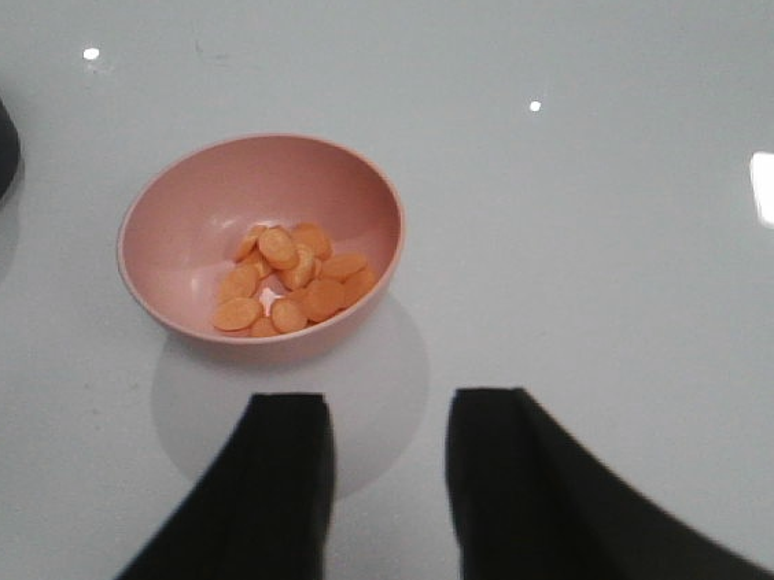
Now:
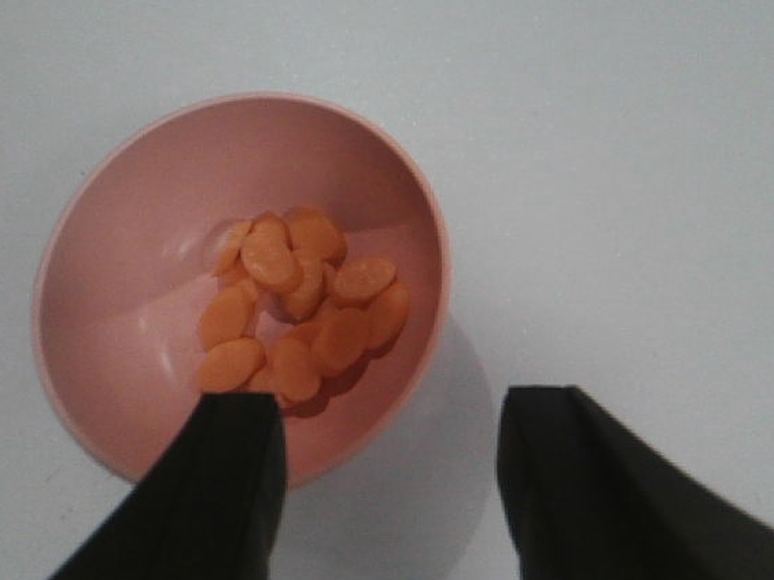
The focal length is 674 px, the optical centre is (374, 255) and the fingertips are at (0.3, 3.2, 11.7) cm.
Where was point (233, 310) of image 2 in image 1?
[248, 281]
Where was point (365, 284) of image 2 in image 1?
[344, 269]
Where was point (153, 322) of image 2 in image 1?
[188, 282]
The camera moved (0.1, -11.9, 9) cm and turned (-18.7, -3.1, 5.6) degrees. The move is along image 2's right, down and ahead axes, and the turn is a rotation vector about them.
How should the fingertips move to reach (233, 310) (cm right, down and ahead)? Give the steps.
In image 1: (248, 281)
Lens distortion: small
Without the rotation = (248, 281) rotated by (18.7, 3.1, -5.6) degrees = (274, 68)
Disparity in y = 68 - 310 = -242 px
Pixels from centre = 68 - 255 = -187 px
Depth = (focal length · move down - pixels from centre · move ahead) / disparity = (674 · (-11.9) - (-187) · 9) / (-242) = (-8020.6 - (-1683)) / (-242) = -6337.6 / (-242) = 26.2 cm
Right of the camera = (x - centre x) · depth / focal length = (233 - 374) · 26.2 / 674 = -5.5 cm
Down from the camera = (y - centre y) · depth / focal length = (310 - 255) · 26.2 / 674 = 2.1 cm
Offset = (right, down, depth) - fingertips = (-5.5, 2.1, 26.2) - (0.3, 3.2, 11.7) = (-5.8, -1.1, 14.5) cm
Would closing now pinch that exact spot? no
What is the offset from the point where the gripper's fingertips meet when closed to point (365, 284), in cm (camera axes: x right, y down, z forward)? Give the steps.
In image 1: (344, 269)
Lens distortion: small
Without the rotation = (344, 269) rotated by (18.7, 3.1, -5.6) degrees = (371, 44)
Disparity in y = 44 - 284 = -240 px
Pixels from centre = 44 - 255 = -211 px
Depth = (focal length · move down - pixels from centre · move ahead) / disparity = (674 · (-11.9) - (-211) · 9) / (-240) = (-8020.6 - (-1899)) / (-240) = -6121.6 / (-240) = 25.5 cm
Right of the camera = (x - centre x) · depth / focal length = (365 - 374) · 25.5 / 674 = -0.3 cm
Down from the camera = (y - centre y) · depth / focal length = (284 - 255) · 25.5 / 674 = 1.1 cm
Offset = (right, down, depth) - fingertips = (-0.3, 1.1, 25.5) - (0.3, 3.2, 11.7) = (-0.6, -2.1, 13.8) cm
Would closing now pinch that exact spot? no
